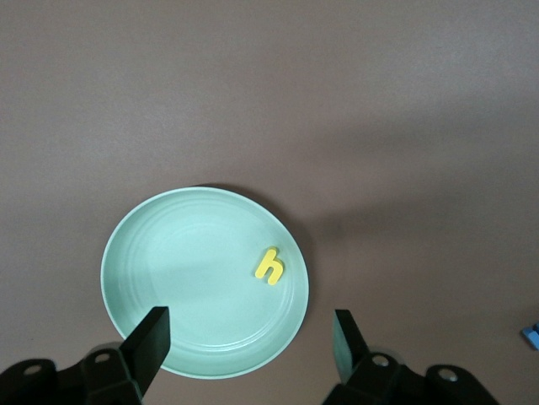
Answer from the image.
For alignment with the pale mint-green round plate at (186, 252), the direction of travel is left.
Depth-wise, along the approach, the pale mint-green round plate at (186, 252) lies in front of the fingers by 16.4 cm.
